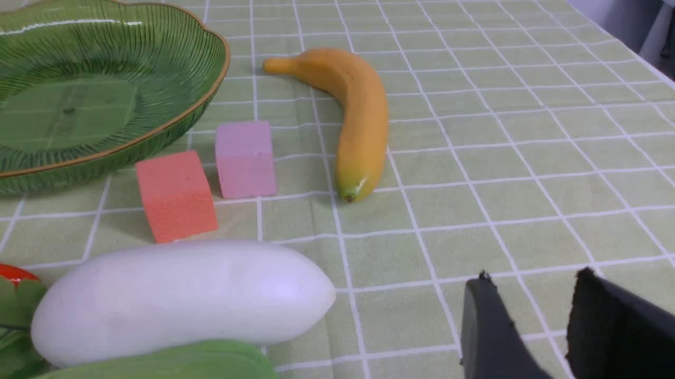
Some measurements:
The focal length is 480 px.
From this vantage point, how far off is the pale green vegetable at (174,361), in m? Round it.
Maybe 0.20 m.
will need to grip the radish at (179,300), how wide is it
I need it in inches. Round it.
Probably around 2 in.
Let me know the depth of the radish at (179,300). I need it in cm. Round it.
Around 20 cm.
